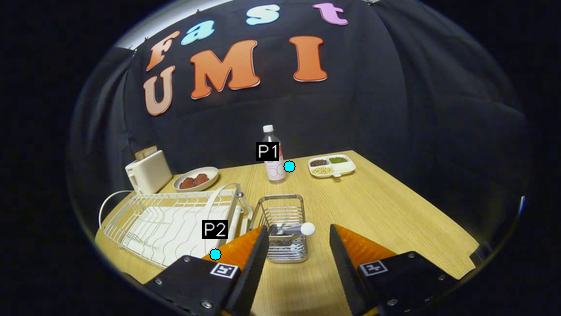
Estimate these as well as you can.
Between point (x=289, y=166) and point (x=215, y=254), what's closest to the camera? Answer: point (x=215, y=254)
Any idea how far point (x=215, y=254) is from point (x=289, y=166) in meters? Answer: roughly 0.499 metres
